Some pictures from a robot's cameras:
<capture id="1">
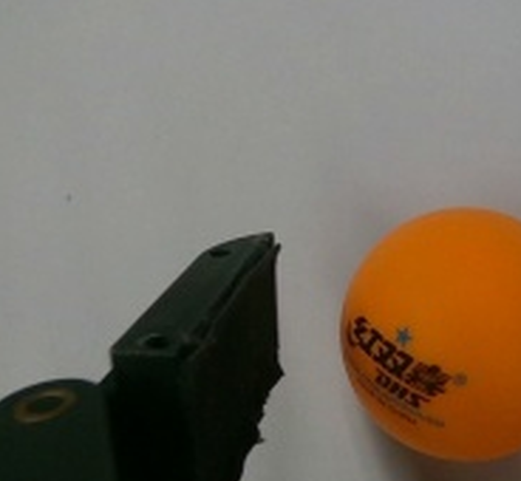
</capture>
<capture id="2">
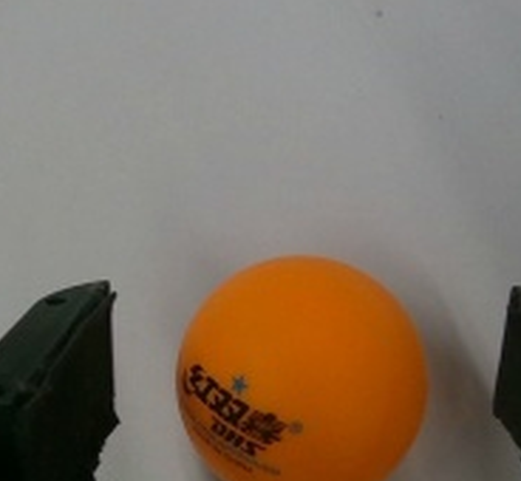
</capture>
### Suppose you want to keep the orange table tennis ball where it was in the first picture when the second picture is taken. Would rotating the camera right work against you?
yes

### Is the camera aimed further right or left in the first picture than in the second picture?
left

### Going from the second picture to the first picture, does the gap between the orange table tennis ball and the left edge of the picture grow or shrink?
grow

